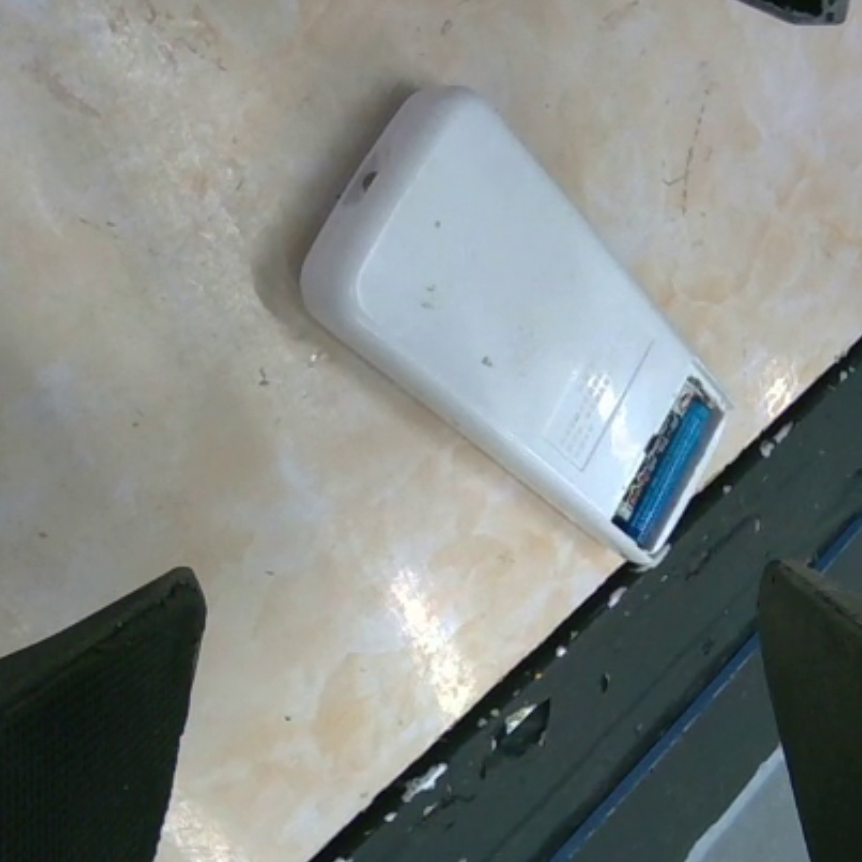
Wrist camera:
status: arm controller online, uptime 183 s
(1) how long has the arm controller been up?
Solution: it's been up for 183 seconds.
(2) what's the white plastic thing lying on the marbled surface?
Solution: a remote control, face down
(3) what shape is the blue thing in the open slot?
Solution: a thin cylinder
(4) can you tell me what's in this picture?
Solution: a white remote control lies face down with its battery compartment open on a beige marbled surface, next to a dark, chipped edge, with two dark gripper fingers in view.
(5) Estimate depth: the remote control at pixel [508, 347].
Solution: It's about 7.7 inches away.
